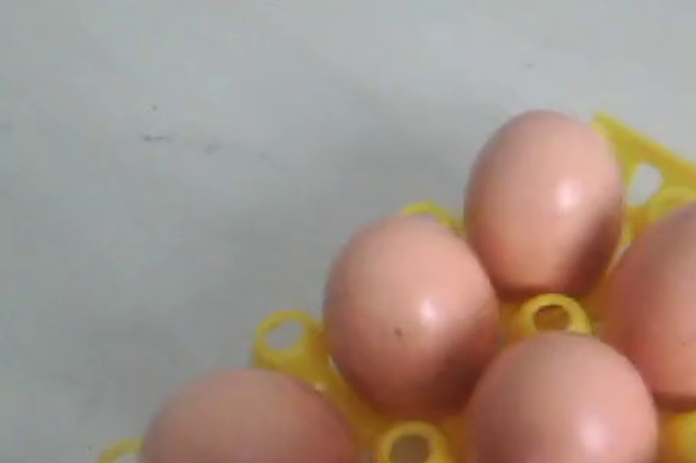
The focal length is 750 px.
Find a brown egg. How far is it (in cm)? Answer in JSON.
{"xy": [542, 207], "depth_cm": 18.0}
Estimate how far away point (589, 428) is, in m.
0.15
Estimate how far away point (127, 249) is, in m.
0.28
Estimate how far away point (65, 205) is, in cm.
29.5
